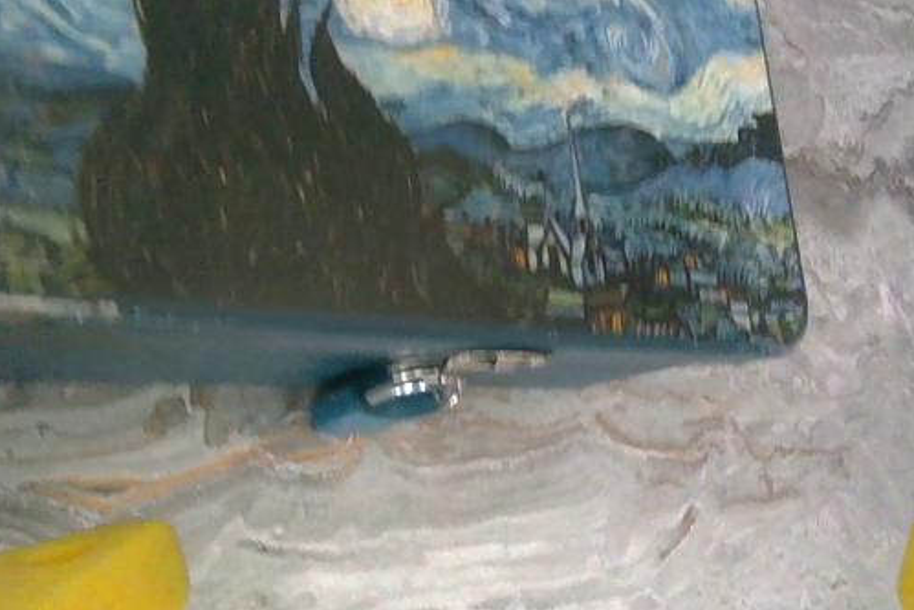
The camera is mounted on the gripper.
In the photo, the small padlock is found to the left of the gripper.
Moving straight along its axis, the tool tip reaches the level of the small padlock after 50 millimetres.
